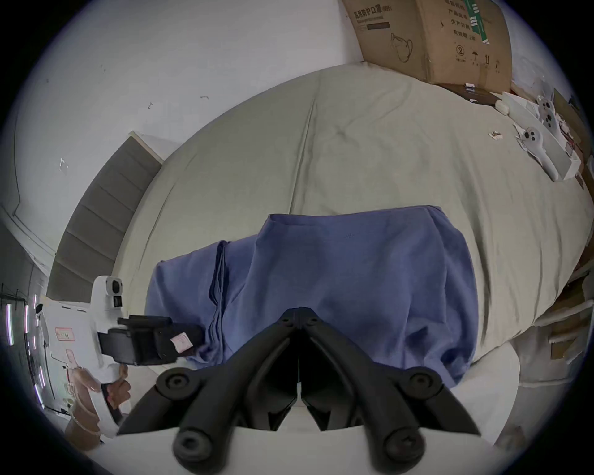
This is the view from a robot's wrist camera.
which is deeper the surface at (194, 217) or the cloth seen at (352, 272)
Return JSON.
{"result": "surface at (194, 217)"}

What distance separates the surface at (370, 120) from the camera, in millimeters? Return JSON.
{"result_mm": 264}

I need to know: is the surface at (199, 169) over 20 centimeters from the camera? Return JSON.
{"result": true}

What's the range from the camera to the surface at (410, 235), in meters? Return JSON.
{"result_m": 0.127}

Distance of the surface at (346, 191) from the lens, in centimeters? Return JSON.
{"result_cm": 20.8}

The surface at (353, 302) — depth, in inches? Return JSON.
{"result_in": 5.1}

